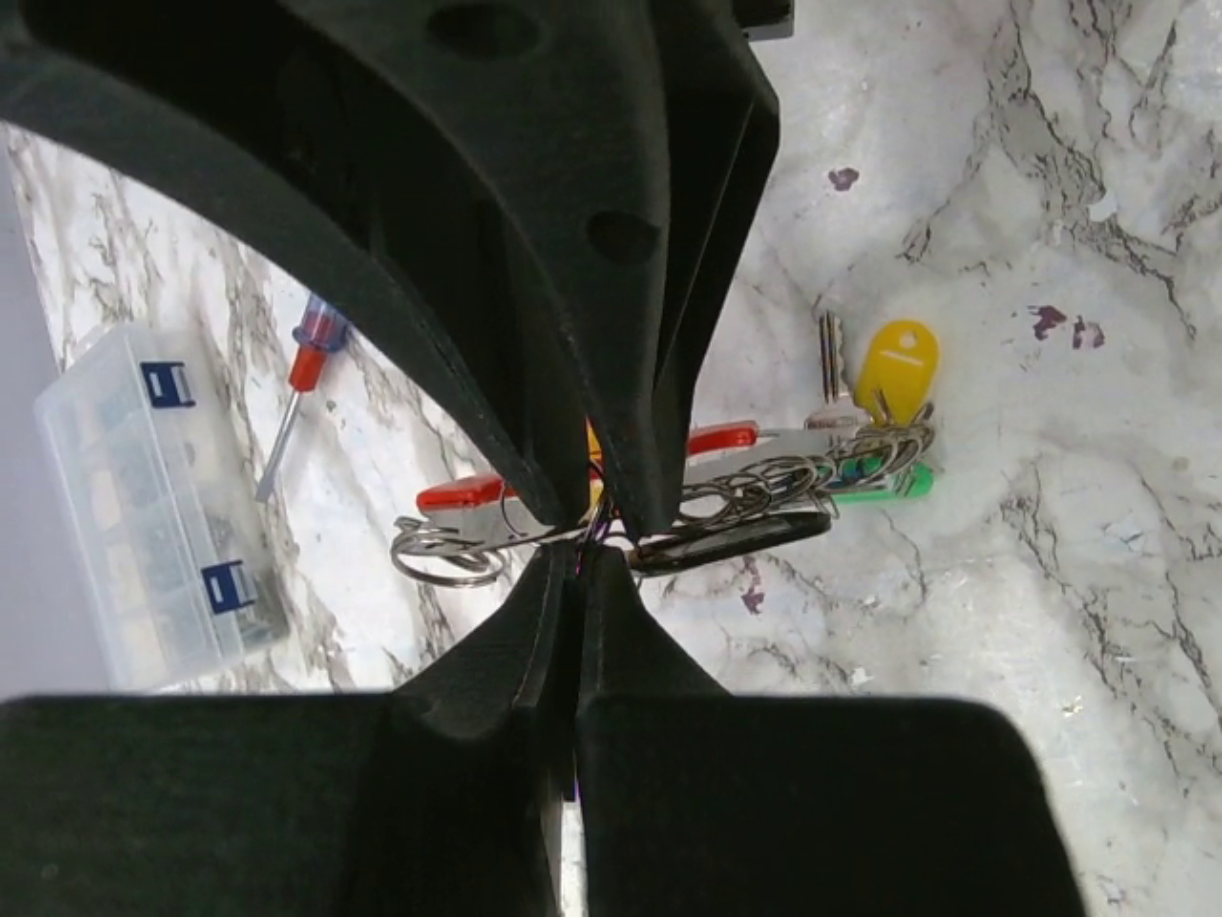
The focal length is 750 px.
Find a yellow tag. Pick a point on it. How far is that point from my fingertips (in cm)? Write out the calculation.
Where the fingertips would meet: pixel (583, 562), depth ≈ 14.9 cm
Yellow tag: pixel (902, 362), depth ≈ 24.6 cm
Forward = object depth - fingertip depth = 24.6 - 14.9 = 9.7 cm
Right of the fingertips ≈ 10.0 cm
Down from the fingertips ≈ -5.4 cm
Distance = √(forward² + right² + down²) = √(9.7² + 10.0² + (-5.4)²) = 14.9 cm
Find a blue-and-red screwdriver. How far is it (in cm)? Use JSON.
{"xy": [319, 335], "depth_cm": 36.9}
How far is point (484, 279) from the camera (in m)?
0.12
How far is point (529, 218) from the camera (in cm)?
7.9
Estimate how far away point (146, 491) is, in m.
0.42
